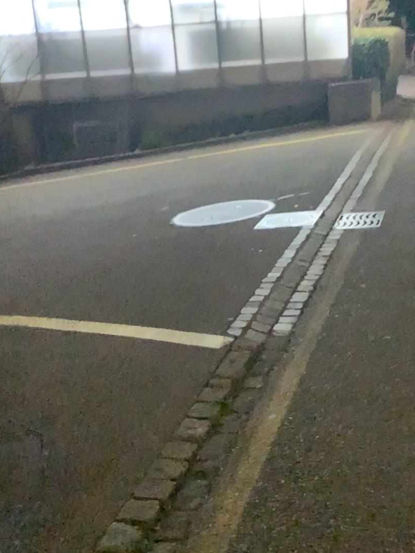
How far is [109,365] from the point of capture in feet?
13.5

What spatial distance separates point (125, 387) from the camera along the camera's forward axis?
384cm

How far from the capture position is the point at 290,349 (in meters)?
4.11

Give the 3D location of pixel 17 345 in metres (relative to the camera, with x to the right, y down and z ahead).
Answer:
(-1.01, 0.37, 4.48)

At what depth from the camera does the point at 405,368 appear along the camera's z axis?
3.70 metres

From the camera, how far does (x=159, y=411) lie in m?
3.59

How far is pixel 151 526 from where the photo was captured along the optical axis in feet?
9.06

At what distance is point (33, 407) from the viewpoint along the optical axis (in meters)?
3.70

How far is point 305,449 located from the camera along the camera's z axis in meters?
3.13

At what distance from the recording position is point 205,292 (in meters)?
4.97
